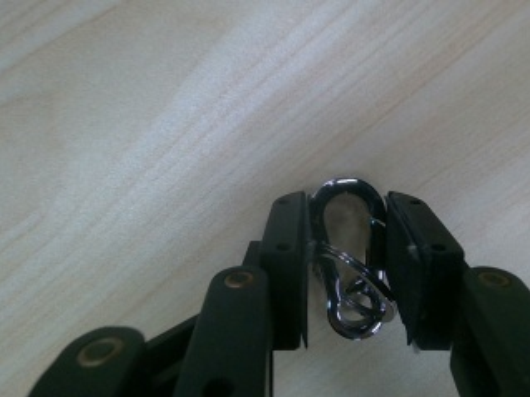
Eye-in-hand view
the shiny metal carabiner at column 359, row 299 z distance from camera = 10 centimeters.
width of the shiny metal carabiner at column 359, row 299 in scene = 2 centimeters.
